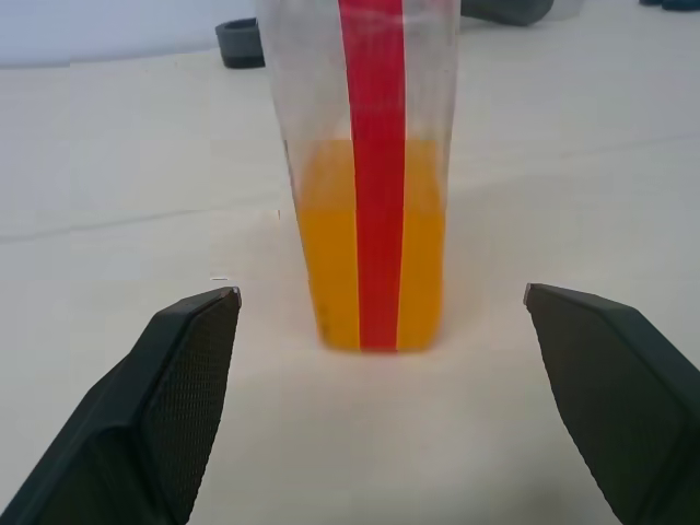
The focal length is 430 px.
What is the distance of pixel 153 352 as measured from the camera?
6.7 centimetres

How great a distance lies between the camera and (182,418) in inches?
2.68

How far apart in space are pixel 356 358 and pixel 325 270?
40 millimetres

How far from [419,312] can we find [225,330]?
0.066 metres

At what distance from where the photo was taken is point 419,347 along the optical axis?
5.71 inches

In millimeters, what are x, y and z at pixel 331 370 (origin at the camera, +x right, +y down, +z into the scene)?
(-6, 36, 150)

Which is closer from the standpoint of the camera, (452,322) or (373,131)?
(373,131)

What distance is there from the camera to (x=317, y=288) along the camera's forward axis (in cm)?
13.4

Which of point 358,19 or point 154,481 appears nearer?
point 154,481

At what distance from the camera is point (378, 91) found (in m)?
0.099

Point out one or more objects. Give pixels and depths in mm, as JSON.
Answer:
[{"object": "orange drink", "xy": [372, 251], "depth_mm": 124}]

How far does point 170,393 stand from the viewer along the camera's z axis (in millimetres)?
65

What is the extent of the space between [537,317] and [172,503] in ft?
0.269

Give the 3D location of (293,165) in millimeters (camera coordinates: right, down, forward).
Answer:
(-14, -26, 112)

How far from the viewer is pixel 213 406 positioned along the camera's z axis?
82mm

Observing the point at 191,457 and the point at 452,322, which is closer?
the point at 191,457

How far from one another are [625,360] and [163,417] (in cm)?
7.2

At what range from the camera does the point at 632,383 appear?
0.067 meters
